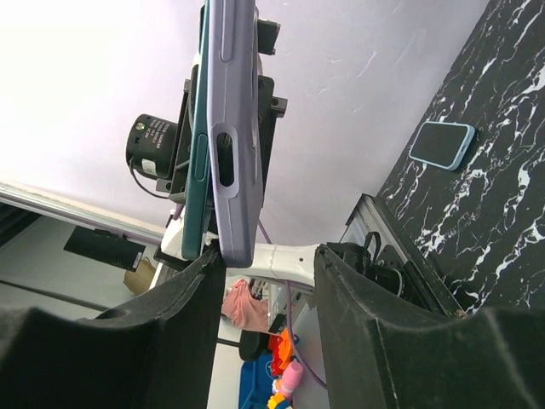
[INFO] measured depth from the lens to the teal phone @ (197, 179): 5.0 inches.
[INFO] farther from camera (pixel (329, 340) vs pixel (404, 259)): Pixel (404, 259).
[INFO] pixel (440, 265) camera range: 19.6 inches.
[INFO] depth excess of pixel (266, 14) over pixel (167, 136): 13.5 inches.
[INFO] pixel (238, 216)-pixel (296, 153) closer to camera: Pixel (238, 216).
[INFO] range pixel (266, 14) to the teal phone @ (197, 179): 25.2 inches.
